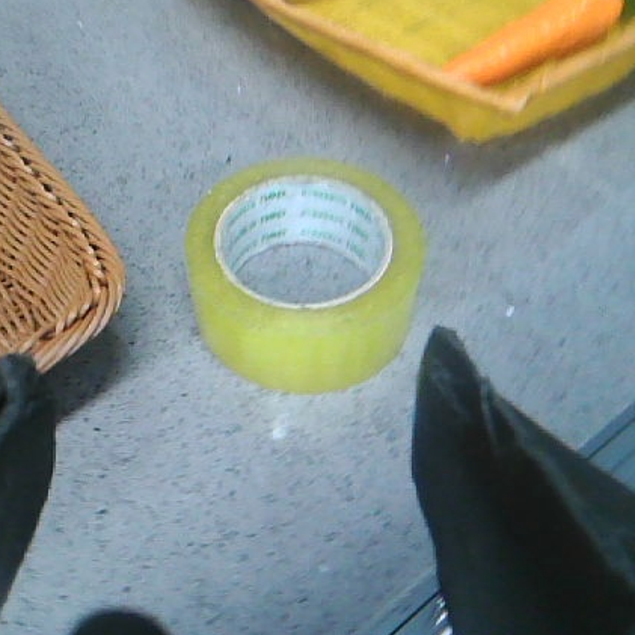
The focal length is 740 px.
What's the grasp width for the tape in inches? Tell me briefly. 4.0in
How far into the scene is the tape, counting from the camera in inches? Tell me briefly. 12.3in.
